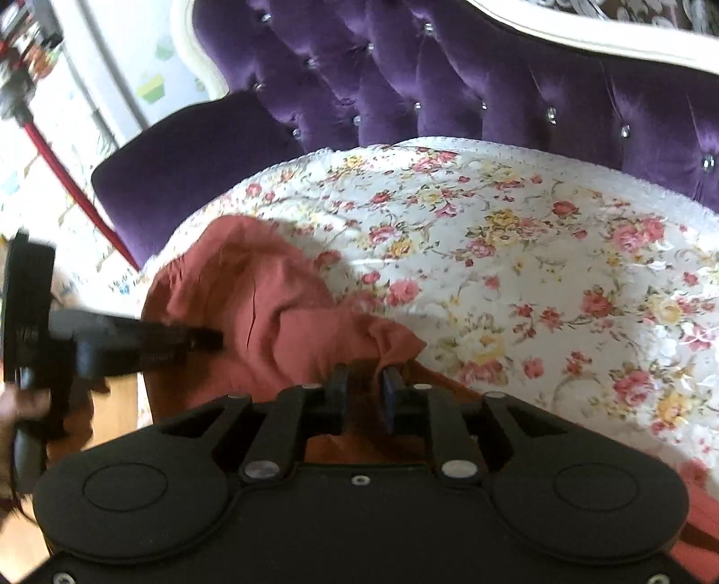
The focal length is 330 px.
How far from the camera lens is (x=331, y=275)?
0.29 metres

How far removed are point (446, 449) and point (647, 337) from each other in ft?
0.63

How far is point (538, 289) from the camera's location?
0.21 metres

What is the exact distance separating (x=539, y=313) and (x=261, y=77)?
21.53 inches

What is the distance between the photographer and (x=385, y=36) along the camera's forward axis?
36.7cm

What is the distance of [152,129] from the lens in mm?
452

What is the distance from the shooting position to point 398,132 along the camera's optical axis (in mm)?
463

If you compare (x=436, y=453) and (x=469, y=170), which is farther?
(x=469, y=170)

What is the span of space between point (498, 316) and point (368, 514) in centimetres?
18.9

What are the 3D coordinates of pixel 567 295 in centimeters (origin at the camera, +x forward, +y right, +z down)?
(20.2, 14.2, 0.0)

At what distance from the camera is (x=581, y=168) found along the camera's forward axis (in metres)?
0.28

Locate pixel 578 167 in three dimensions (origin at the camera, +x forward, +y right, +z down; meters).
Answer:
(0.282, 0.227, -0.135)

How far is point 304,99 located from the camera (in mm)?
480

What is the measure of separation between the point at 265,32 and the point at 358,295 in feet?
1.58

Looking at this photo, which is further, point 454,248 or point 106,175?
point 106,175

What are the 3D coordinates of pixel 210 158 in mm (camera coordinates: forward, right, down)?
(487, -254, -229)

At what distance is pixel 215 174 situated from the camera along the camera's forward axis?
497 mm

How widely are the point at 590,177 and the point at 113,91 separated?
846mm

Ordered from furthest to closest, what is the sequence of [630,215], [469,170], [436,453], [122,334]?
[469,170]
[630,215]
[122,334]
[436,453]

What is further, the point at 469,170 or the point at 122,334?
the point at 469,170

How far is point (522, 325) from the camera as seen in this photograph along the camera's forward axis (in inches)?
7.87

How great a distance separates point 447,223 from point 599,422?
8.31 inches

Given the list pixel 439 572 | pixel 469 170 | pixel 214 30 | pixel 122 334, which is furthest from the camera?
pixel 214 30
